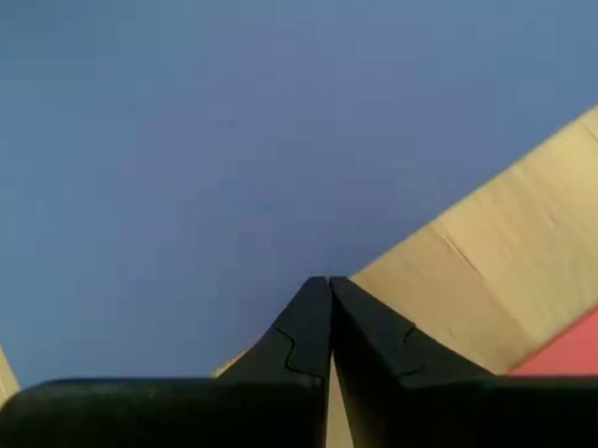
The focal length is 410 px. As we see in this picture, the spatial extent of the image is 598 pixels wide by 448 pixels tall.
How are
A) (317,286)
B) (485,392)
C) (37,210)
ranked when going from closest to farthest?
(485,392) < (317,286) < (37,210)

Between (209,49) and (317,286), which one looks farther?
(209,49)

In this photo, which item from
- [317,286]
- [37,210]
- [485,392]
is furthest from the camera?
[37,210]

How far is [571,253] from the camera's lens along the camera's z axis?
0.103 metres

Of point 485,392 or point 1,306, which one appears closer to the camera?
point 485,392

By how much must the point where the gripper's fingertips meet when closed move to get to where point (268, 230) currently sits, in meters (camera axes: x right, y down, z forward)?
(-0.018, -0.017, 0.001)

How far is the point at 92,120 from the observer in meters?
0.119

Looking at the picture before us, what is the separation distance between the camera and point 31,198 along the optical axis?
11.6cm

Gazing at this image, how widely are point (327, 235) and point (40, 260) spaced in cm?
8.1

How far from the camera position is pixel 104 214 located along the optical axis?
0.114 meters

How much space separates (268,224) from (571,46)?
0.099 metres

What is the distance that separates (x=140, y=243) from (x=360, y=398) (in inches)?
2.82

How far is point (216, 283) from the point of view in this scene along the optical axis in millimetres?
108

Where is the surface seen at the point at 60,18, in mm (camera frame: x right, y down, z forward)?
(-75, -65, 125)

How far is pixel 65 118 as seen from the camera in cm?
11.9

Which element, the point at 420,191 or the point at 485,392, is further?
the point at 420,191

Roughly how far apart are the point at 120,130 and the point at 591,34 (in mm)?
138

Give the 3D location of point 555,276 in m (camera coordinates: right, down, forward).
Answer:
(0.064, 0.013, 0.101)

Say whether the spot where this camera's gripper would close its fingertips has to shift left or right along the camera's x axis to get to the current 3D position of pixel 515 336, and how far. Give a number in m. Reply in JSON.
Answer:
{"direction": "right", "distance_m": 0.044}

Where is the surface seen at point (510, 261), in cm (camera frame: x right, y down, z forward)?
(5.4, 1.0, 10.3)

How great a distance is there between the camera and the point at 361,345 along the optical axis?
74 millimetres

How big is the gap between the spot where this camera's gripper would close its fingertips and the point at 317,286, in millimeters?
16

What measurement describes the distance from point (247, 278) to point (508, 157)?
0.256 feet

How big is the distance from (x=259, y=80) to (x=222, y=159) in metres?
0.026

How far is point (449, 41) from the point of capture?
117mm

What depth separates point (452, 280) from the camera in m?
0.103
